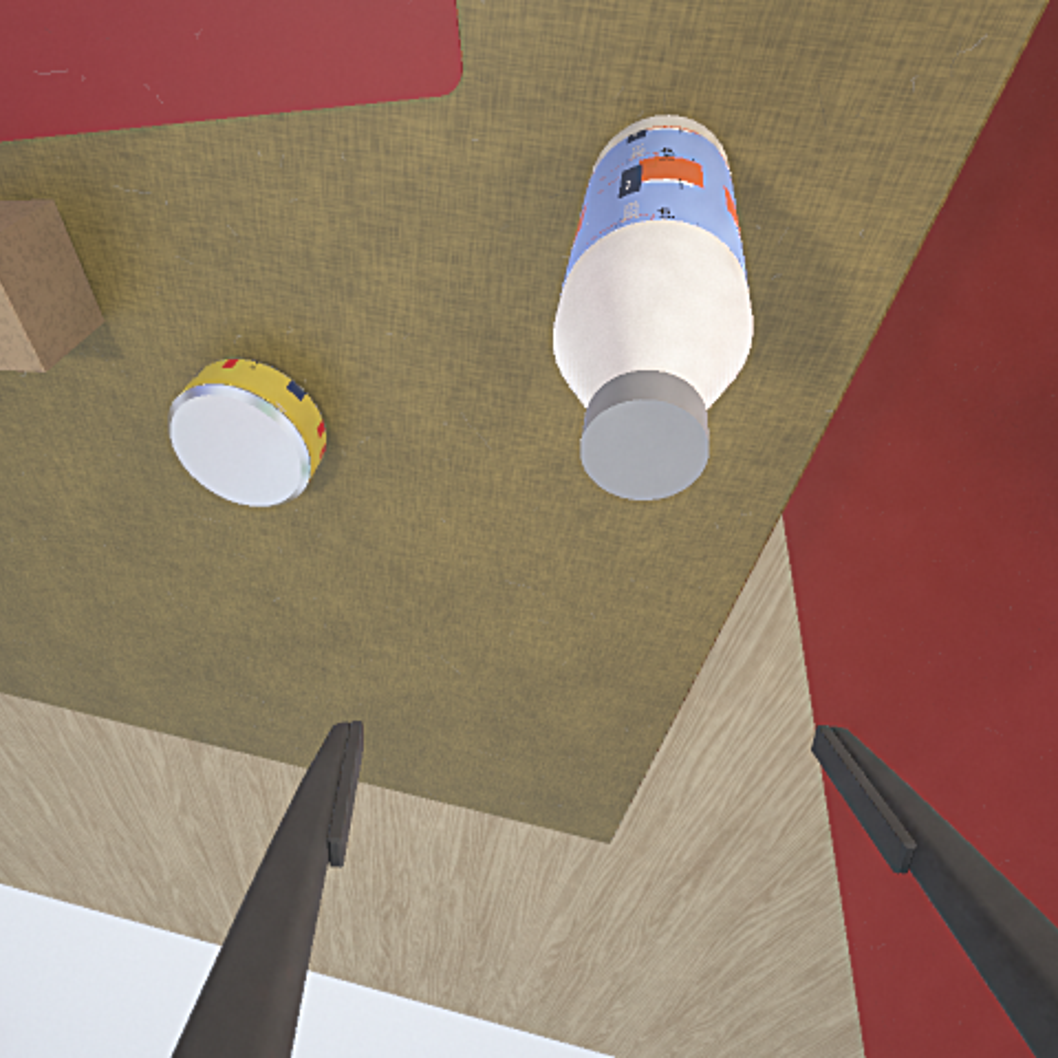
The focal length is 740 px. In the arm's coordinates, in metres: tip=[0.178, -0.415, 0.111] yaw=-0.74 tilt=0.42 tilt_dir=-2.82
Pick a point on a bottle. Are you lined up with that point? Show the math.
Bottle: pixel (653, 307)
Going straight down, the gripper lands at: (614, 456)
Error right in the picture ≈ 0.005 m
Error up in the picture ≈ 0.023 m
Picture right, in the arm's axes = (cos(yaw), sin(yaw)) = (cos(-0.74), sin(-0.74)) = (0.738, -0.674)
Picture up, in the arm's axes = (-sin(yaw), cos(yaw)) = (0.674, 0.738)
Move = error right × picture right + error up × picture up = 0.005 × (0.738, -0.674) + 0.023 × (0.674, 0.738) = (0.019, 0.014) m
Target = tip + move = (0.178, -0.415) + (0.019, 0.014) = (0.197, -0.401) m
Length of the move = √(0.019² + 0.014²) = 0.024 m
Lined up (within 0.02 m)? 0.024 ≥ 0.02, so no
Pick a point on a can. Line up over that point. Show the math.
Can: pixel (247, 433)
Going straight down, the gripper lands at: (614, 456)
Error right in the picture ≈ -0.186 m
Error up in the picture ≈ -0.125 m, ignoring height (the point only appears above the landing spot because of the viewpoint)
Picture right, in the arm's axes = (cos(yaw), sin(yaw)) = (cos(-0.74), sin(-0.74)) = (0.738, -0.674)
Picture up, in the arm's axes = (-sin(yaw), cos(yaw)) = (0.674, 0.738)
Move = error right × picture right + error up × picture up = -0.186 × (0.738, -0.674) + (-0.125) × (0.674, 0.738) = (-0.222, 0.033) m
Target = tip + move = (0.178, -0.415) + (-0.222, 0.033) = (-0.044, -0.382) m
Length of the move = √((-0.222)² + 0.033²) = 0.224 m
Lined up before moving (within 0.02 m)? 0.224 ≥ 0.02, so no
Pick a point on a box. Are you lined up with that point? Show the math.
Box: pixel (3, 283)
Going straight down, the gripper lands at: (614, 456)
Error right in the picture ≈ -0.284 m
Error up in the picture ≈ -0.041 m, ignoring height (the point only appears above the landing spot because of the viewpoint)
Picture right, in the arm's axes = (cos(yaw), sin(yaw)) = (cos(-0.74), sin(-0.74)) = (0.738, -0.674)
Picture up, in the arm's axes = (-sin(yaw), cos(yaw)) = (0.674, 0.738)
Move = error right × picture right + error up × picture up = -0.284 × (0.738, -0.674) + (-0.041) × (0.674, 0.738) = (-0.237, 0.161) m
Target = tip + move = (0.178, -0.415) + (-0.237, 0.161) = (-0.059, -0.254) m
Length of the move = √((-0.237)² + 0.161²) = 0.287 m
Lined up (within 0.02 m)? 0.287 ≥ 0.02, so no
